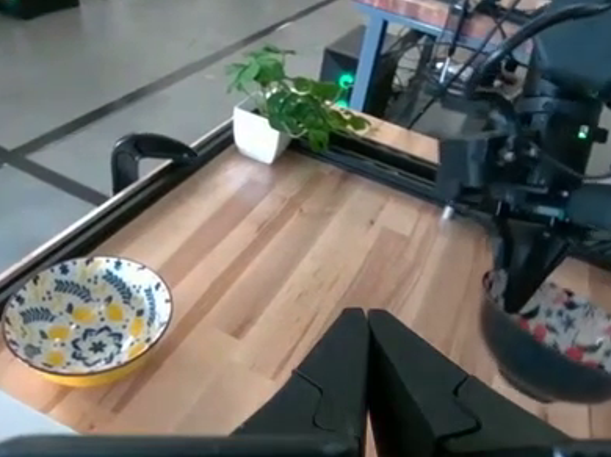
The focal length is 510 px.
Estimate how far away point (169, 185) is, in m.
0.612
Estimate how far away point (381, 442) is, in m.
0.088
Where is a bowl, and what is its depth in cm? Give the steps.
Location: (88, 313)
Opposite edges: (35, 277), (141, 355)
Apparent size = √((141 - 35)² + (355 - 277)²) = 132 px
Physical size ≈ 10.5 cm
Distance = focal length × physical size / apparent size = 510 × 10.5 / 132 = 40.6 cm
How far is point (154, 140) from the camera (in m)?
0.617
